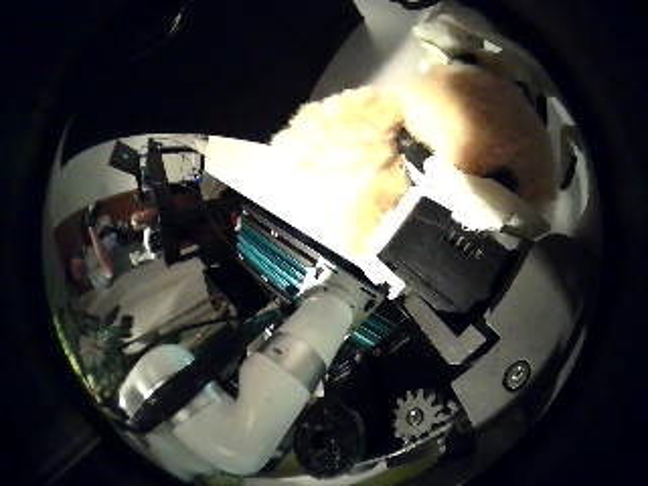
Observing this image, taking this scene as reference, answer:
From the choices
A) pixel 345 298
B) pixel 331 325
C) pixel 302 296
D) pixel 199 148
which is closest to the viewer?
pixel 331 325

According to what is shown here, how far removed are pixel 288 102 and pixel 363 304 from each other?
32.2 centimetres

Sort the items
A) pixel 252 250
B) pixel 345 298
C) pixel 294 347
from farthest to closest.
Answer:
pixel 252 250 → pixel 345 298 → pixel 294 347

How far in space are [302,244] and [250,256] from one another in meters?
0.193

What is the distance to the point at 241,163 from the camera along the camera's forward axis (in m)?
0.249

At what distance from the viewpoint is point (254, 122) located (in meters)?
0.133

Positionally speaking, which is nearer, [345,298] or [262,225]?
[345,298]

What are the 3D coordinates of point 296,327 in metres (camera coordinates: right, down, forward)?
(-0.034, 0.123, 0.195)

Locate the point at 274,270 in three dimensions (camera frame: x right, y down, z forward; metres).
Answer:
(-0.112, 0.075, 0.358)

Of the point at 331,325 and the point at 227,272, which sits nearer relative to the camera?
the point at 331,325

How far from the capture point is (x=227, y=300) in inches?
42.88

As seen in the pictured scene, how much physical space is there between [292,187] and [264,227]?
16.1cm

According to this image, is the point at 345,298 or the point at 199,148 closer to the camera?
the point at 345,298

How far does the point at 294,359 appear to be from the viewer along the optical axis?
15.0 centimetres

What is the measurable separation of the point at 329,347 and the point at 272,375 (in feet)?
0.283

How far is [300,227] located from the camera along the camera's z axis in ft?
0.747

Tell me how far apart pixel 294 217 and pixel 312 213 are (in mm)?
33

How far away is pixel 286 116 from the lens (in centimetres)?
15.9

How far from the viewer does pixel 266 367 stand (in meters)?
0.135

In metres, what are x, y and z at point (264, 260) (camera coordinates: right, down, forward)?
(-0.141, 0.052, 0.367)

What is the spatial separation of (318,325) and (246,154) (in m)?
0.309

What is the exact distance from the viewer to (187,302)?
148.4 cm

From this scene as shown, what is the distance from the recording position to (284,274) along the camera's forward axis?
0.345 metres
